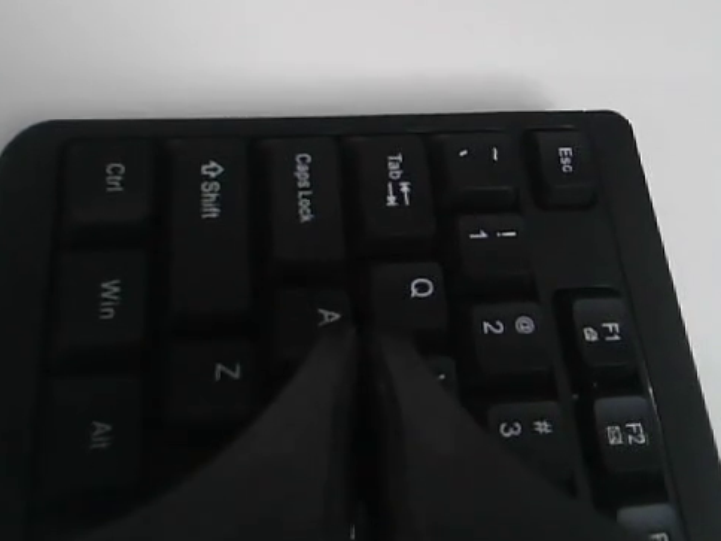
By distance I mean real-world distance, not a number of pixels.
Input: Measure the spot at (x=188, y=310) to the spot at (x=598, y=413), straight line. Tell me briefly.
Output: ~7.8 cm
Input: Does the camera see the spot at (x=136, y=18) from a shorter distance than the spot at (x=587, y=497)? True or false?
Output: false
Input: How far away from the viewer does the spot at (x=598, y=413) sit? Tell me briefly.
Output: About 14.0 cm from the camera.
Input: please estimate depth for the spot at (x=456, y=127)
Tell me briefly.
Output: The camera is 16.1 cm from the spot at (x=456, y=127).
